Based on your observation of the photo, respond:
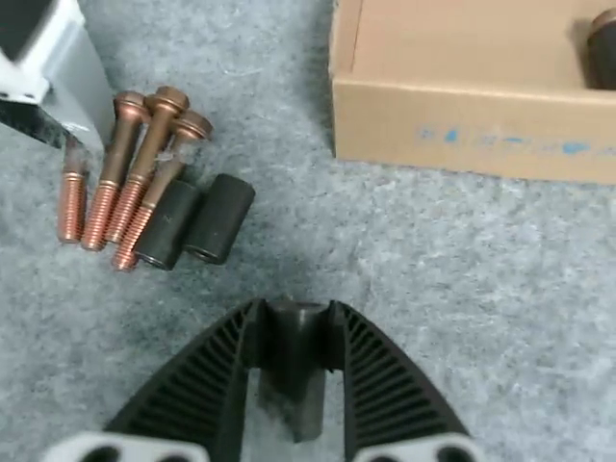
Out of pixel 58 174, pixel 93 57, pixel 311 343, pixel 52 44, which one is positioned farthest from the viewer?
pixel 58 174

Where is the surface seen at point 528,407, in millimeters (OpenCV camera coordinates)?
(71, 60, 148)

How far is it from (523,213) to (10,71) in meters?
0.193

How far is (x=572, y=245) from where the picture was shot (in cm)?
17.0

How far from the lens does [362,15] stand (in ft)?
0.734

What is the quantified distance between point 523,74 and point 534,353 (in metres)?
0.128

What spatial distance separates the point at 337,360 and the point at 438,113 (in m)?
0.092

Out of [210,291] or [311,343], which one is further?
[210,291]

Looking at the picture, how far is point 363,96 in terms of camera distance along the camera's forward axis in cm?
15.0

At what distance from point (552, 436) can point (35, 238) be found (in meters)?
0.213

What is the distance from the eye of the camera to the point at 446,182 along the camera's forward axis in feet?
0.605

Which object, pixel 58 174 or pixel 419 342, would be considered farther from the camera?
pixel 58 174

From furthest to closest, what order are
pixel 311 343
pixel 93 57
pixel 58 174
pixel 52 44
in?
pixel 58 174, pixel 93 57, pixel 52 44, pixel 311 343

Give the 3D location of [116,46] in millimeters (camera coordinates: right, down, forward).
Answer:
(-106, -97, 228)

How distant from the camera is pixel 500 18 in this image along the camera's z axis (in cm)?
21.8

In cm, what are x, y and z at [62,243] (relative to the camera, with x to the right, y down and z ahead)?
(-10.9, 0.5, 18.4)

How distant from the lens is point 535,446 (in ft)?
0.469

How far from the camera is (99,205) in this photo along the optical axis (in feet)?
0.600

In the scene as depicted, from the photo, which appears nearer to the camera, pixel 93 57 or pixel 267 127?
pixel 93 57

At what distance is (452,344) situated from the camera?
0.157 meters

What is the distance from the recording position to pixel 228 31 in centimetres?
22.7
